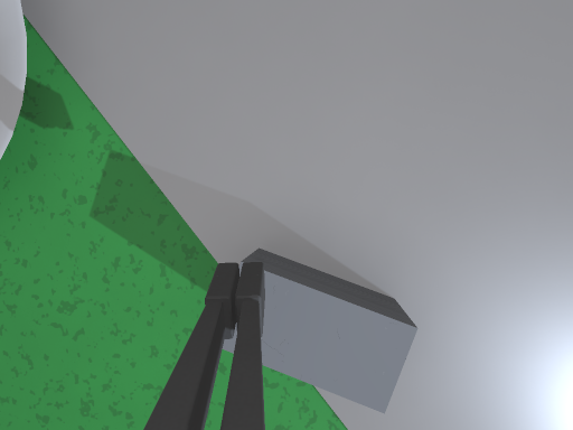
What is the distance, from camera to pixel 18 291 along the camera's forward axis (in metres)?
0.193

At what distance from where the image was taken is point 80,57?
18.3cm

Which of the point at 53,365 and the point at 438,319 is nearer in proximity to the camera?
the point at 438,319

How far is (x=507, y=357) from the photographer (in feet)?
0.552

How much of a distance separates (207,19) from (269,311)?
144 millimetres

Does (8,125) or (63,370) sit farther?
(63,370)

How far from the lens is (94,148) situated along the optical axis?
186 millimetres

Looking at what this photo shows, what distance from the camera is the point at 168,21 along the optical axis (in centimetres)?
17.8

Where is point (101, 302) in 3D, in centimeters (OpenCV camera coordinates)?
(-9.9, 4.7, 18.8)

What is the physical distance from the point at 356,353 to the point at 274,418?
7.8cm

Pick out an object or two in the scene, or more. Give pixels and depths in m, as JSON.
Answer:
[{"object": "block", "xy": [331, 332], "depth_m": 0.134}]

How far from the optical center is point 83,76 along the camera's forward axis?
0.183m

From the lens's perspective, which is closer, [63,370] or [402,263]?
[402,263]

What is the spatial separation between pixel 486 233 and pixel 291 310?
0.102 metres

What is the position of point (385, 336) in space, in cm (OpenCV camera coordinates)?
(3.7, 4.6, 13.2)

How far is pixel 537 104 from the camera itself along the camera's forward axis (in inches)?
6.42

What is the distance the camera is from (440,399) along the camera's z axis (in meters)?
0.172

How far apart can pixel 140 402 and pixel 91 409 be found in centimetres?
2.8
